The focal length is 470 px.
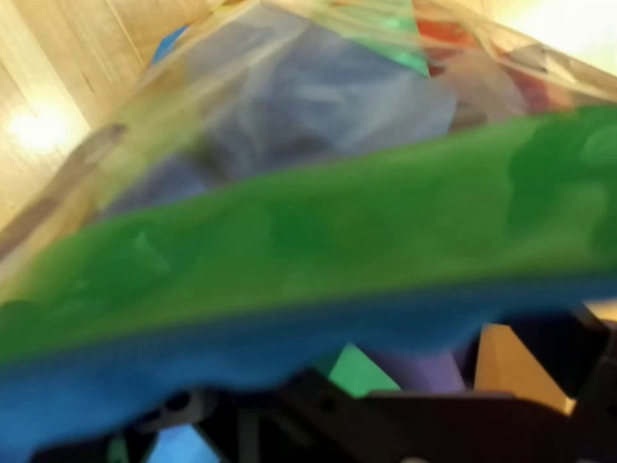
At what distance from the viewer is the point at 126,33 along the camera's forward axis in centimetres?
28.3

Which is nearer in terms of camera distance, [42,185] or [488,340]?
[488,340]

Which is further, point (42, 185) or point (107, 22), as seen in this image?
point (42, 185)

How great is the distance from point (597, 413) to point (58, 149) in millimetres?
328

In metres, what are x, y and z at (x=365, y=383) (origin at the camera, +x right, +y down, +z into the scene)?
(0.021, 0.056, 0.173)

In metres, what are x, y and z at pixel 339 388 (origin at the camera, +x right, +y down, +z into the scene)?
(0.006, 0.029, 0.086)

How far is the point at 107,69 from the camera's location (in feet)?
0.958

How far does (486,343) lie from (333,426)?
0.159m

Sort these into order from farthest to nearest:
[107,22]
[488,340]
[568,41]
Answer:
[568,41] → [107,22] → [488,340]

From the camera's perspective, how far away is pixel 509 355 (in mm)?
208

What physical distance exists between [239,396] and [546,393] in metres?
0.155

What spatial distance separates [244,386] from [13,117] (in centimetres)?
29.4

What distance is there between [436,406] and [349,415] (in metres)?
0.022

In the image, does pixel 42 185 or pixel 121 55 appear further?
pixel 42 185

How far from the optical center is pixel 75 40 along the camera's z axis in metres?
0.283

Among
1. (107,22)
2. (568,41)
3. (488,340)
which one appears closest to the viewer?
(488,340)

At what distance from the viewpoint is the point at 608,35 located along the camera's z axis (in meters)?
0.304

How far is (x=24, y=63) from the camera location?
28.6 cm

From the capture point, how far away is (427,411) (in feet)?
0.297

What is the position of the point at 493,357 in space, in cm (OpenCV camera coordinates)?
(8.2, 5.6, 21.1)

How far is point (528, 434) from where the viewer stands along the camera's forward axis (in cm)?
8.6

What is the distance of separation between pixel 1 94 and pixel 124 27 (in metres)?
0.091

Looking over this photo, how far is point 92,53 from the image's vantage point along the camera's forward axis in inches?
11.29
